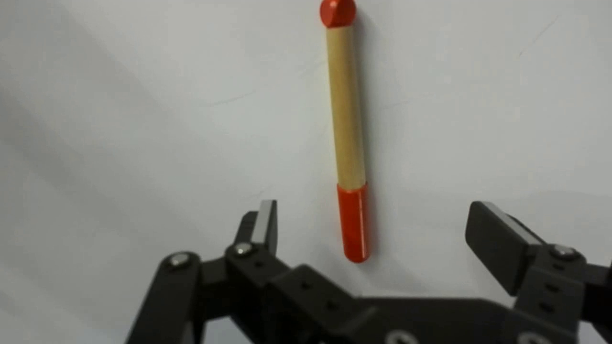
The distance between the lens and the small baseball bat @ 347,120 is 15.9 centimeters.
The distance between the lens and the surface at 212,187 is 19.5 centimeters.
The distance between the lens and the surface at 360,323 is 7.7 centimeters.
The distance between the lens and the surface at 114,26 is 15.9 centimeters.
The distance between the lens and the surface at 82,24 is 16.0 centimeters.
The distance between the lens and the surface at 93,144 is 18.9 centimeters.
